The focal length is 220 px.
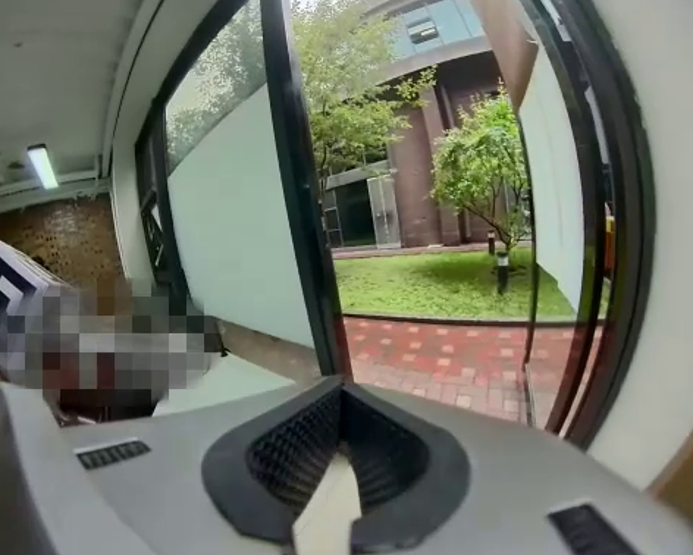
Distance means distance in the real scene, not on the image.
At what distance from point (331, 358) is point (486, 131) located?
130.41 inches

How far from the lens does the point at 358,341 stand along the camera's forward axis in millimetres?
2200

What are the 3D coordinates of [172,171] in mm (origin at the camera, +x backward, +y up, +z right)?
(-1312, 813, -1341)

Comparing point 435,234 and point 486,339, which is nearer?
point 486,339

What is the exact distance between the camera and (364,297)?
3.351 meters

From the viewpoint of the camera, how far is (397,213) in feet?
24.197

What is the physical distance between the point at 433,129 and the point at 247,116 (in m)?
6.799

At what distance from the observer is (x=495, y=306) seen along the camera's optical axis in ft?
7.299

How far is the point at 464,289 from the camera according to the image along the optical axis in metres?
2.863

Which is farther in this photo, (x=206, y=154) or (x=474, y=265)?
(x=474, y=265)

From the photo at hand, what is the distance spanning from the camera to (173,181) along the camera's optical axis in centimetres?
133.1

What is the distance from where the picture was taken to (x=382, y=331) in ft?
7.587

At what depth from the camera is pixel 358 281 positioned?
4288 millimetres

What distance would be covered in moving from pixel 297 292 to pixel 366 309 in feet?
7.046

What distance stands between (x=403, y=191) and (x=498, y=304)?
5756mm

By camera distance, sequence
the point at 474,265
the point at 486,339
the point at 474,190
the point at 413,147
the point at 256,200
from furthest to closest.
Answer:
1. the point at 413,147
2. the point at 474,265
3. the point at 474,190
4. the point at 486,339
5. the point at 256,200

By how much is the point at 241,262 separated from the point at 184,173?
867 mm

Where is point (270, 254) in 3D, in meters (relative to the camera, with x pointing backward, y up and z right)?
(-0.869, 0.093, -0.311)

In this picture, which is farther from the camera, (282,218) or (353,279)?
(353,279)

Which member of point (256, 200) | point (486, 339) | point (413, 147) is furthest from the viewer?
point (413, 147)

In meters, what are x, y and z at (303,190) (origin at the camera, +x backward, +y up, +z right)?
(-0.648, 0.273, -0.135)

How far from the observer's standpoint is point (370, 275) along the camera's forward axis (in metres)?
4.562

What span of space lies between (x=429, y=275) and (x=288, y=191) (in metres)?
3.632
